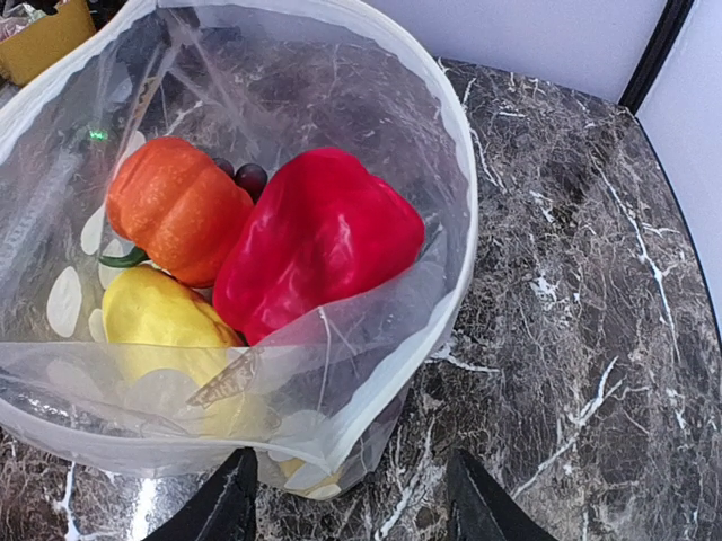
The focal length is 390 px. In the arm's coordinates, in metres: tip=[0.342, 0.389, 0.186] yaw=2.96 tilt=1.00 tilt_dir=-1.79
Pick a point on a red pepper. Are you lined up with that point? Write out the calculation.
Red pepper: pixel (322, 241)
Where the gripper would land if lowered straight down: (339, 478)
Offset right in the picture ≈ -0.011 m
Offset up in the picture ≈ 0.075 m
Picture right, in the arm's axes = (cos(yaw), sin(yaw)) = (cos(2.96), sin(2.96)) = (-0.984, 0.181)
Picture up, in the arm's axes = (-sin(yaw), cos(yaw)) = (-0.181, -0.984)
Move = offset right × picture right + offset up × picture up = -0.011 × (-0.984, 0.181) + 0.075 × (-0.181, -0.984) = (-0.003, -0.076) m
New position = tip + move = (0.342, 0.389) + (-0.003, -0.076) = (0.339, 0.313) m
Distance to move = √((-0.003)² + (-0.076)²) = 0.076 m
Lined up (within 0.02 m)? 0.076 ≥ 0.02, so no
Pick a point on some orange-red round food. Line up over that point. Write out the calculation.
Orange-red round food: pixel (175, 220)
Where the gripper would land if lowered straight down: (339, 478)
Offset right in the picture ≈ -0.071 m
Offset up in the picture ≈ 0.089 m
Picture right, in the arm's axes = (cos(yaw), sin(yaw)) = (cos(2.96), sin(2.96)) = (-0.984, 0.181)
Picture up, in the arm's axes = (-sin(yaw), cos(yaw)) = (-0.181, -0.984)
Move = offset right × picture right + offset up × picture up = -0.071 × (-0.984, 0.181) + 0.089 × (-0.181, -0.984) = (0.054, -0.100) m
New position = tip + move = (0.342, 0.389) + (0.054, -0.100) = (0.396, 0.289) m
Distance to move = √(0.054² + (-0.100)²) = 0.114 m
Lined up before the move (within 0.02 m)? 0.114 ≥ 0.02, so no
